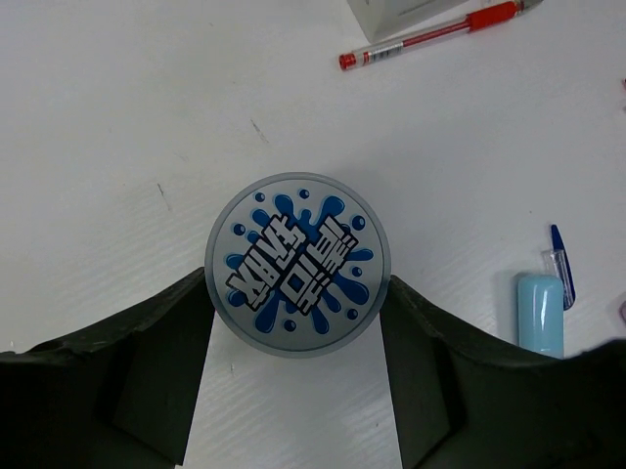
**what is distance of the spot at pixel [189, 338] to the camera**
~11.6 centimeters.

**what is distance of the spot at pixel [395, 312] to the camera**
~11.7 centimeters.

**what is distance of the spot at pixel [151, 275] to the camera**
~21.0 centimeters.

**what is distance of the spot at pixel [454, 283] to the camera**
~22.5 centimeters.

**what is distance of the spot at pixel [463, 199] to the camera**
~22.8 centimeters.

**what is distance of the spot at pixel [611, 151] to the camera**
~23.9 centimeters.

